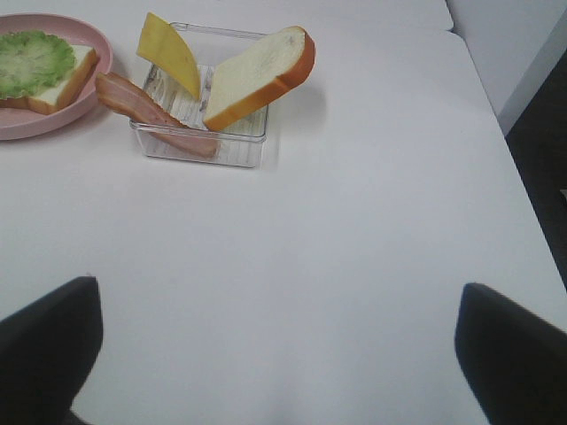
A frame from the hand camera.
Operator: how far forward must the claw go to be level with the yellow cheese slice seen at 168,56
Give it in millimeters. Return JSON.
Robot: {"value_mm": 416}
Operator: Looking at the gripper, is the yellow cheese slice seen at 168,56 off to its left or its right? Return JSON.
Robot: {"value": "left"}
